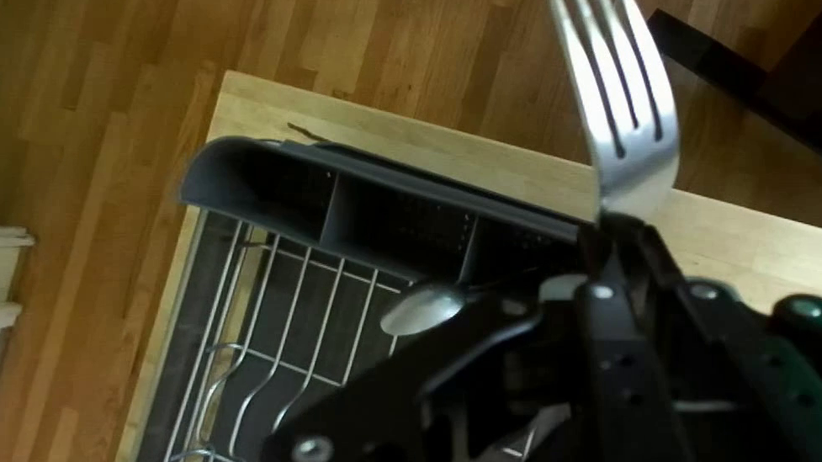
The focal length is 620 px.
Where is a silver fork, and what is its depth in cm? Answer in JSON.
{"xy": [610, 50], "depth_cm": 14.1}
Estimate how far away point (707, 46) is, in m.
1.23
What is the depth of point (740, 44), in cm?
134.2
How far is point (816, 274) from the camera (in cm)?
46.8
